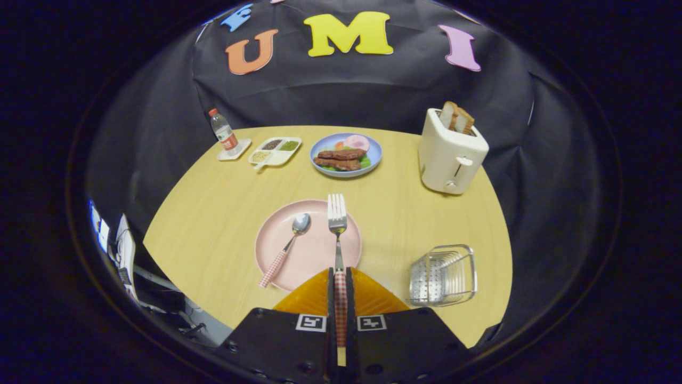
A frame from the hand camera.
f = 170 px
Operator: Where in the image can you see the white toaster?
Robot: (450, 154)
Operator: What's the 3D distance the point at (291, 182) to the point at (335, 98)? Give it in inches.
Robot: 18.7 inches
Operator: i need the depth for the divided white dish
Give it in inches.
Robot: 20.2 inches
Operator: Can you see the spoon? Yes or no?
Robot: yes
